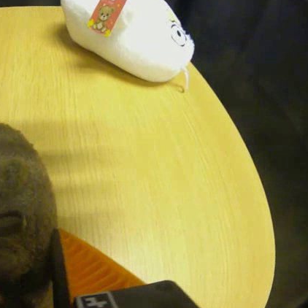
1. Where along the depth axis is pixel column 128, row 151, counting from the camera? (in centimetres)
22.7 cm.
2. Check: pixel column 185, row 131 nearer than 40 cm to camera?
Yes.
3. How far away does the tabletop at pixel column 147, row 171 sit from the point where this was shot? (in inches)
8.7 in.
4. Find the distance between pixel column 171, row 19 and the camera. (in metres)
0.258 m.
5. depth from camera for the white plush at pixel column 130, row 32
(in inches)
9.2 in.
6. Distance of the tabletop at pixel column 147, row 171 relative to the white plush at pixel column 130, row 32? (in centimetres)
16.7 cm.
